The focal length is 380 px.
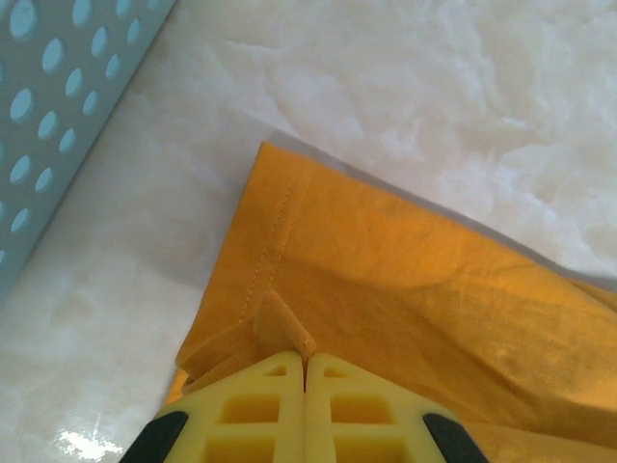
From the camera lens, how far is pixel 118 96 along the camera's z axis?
144 mm

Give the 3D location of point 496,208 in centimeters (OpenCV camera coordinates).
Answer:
(9.3, -1.2, 17.9)

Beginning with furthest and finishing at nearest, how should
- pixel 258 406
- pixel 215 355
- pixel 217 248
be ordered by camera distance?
pixel 217 248
pixel 215 355
pixel 258 406

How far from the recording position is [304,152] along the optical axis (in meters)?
0.163

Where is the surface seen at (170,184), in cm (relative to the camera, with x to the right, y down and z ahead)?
(-5.3, -2.0, 15.2)

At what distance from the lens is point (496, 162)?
181 mm

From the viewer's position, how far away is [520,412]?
0.174 m

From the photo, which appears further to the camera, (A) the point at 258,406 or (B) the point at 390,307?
(B) the point at 390,307

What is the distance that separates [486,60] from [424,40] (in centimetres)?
3.4

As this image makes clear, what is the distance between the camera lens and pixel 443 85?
17.9 cm

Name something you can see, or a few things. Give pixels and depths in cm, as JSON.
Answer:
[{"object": "blue basket", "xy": [58, 96], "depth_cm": 10.6}]

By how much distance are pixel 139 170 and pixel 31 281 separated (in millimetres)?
57

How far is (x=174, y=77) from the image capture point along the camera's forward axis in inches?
6.11

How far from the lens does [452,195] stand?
6.91 inches

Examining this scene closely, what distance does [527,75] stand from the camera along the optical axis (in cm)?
18.8

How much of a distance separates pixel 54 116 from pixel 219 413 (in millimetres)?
97

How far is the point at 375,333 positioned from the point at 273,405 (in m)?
0.101
